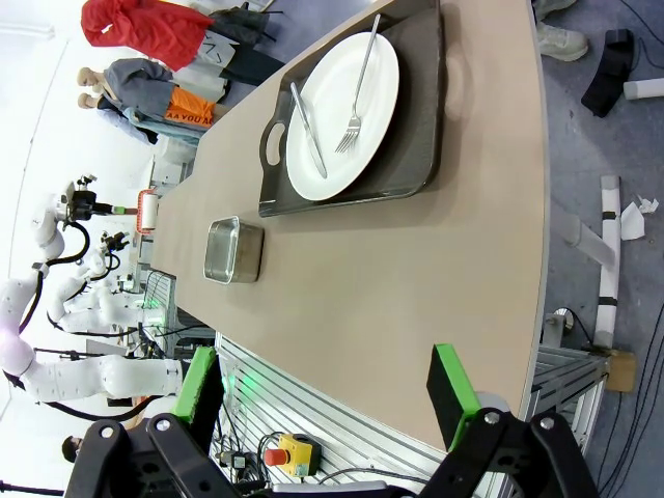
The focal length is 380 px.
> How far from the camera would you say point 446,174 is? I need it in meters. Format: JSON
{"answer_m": 0.370}
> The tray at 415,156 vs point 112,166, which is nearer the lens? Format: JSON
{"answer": "tray at 415,156"}
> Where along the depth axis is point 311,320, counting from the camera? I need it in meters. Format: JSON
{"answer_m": 0.528}
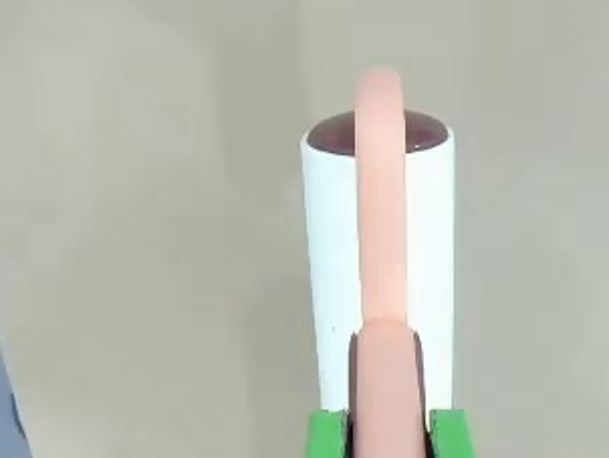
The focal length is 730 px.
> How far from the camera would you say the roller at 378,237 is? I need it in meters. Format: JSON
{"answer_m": 0.164}
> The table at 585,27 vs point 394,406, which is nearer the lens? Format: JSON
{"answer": "point 394,406"}
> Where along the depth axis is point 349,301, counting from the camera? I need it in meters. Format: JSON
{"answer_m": 0.193}
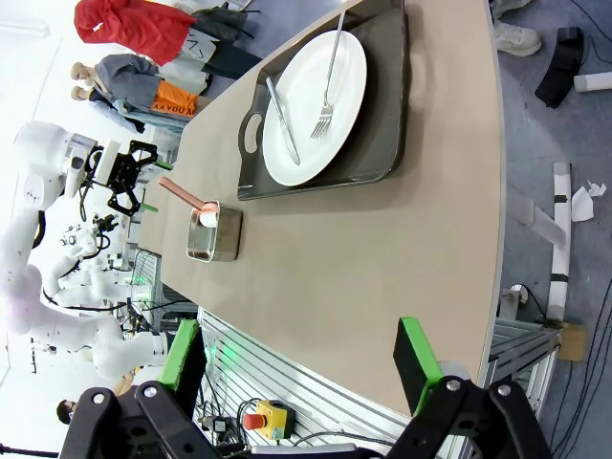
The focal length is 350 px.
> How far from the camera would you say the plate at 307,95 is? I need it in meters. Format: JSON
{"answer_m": 0.537}
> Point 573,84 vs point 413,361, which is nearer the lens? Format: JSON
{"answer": "point 413,361"}
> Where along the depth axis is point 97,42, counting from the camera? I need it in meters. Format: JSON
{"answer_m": 1.742}
